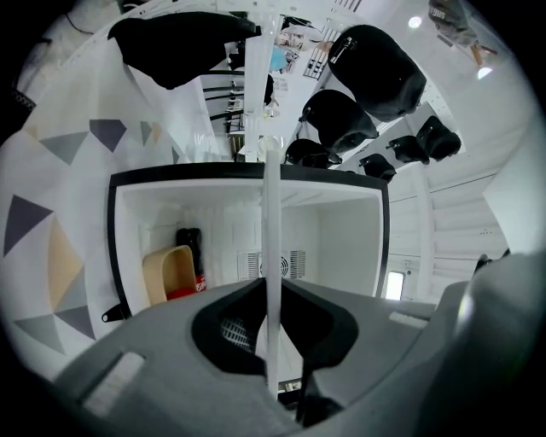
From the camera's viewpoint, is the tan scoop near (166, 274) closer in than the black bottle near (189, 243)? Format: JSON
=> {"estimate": true}
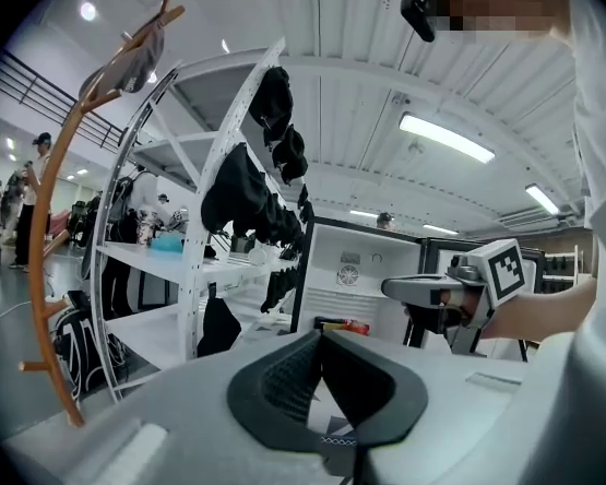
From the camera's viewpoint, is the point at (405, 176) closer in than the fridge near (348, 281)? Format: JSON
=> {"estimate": false}
